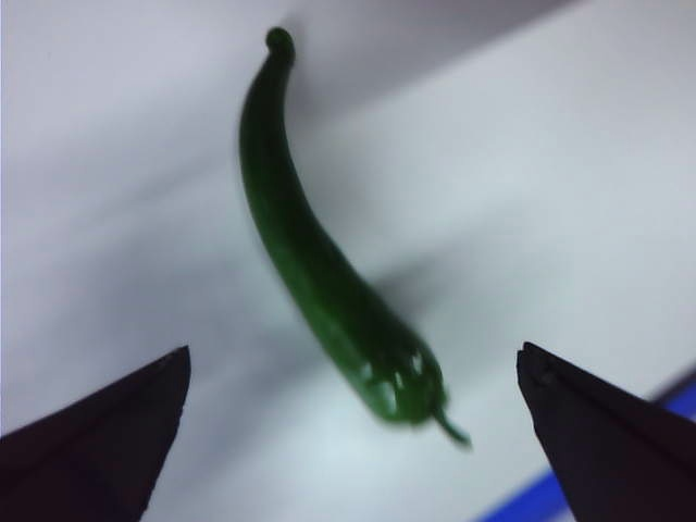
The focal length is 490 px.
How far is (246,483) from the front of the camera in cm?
20.0

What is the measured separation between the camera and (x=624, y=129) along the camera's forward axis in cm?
23.9

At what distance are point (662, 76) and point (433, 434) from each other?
20.7cm

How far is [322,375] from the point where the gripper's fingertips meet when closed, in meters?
0.079

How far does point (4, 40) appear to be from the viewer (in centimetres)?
19.6

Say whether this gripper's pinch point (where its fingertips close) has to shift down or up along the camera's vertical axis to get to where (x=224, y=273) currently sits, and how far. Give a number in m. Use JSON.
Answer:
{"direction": "up", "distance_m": 0.022}

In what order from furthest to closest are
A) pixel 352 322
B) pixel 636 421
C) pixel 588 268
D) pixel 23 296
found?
pixel 588 268 → pixel 23 296 → pixel 352 322 → pixel 636 421

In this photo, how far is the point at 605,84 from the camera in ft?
0.787

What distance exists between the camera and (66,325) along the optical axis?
19.2cm

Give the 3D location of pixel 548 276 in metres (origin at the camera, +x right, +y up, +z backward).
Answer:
(0.089, -0.007, -0.228)

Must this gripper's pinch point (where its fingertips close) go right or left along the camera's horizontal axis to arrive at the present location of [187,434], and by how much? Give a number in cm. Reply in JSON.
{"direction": "left", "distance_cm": 2.9}

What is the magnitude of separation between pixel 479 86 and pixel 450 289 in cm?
9.5

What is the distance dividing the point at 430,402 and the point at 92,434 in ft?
0.354

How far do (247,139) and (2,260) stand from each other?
10.4 cm

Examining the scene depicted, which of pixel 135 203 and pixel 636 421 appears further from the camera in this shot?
pixel 135 203

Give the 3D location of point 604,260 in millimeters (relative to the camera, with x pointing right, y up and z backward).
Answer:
(116, 1, -233)

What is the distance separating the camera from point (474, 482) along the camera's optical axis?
21.5 cm

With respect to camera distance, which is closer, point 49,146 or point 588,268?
point 49,146

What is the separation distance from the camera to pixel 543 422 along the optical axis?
89 millimetres

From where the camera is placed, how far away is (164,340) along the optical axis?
0.645ft

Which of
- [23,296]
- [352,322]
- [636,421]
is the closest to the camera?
[636,421]

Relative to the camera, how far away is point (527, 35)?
0.235 meters

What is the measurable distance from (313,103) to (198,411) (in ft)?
0.502

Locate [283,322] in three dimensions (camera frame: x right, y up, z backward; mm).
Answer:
(-30, -25, -205)

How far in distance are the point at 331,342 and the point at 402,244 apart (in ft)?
0.228

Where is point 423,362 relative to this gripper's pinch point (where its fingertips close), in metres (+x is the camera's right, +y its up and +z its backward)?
(0.022, -0.006, -0.027)
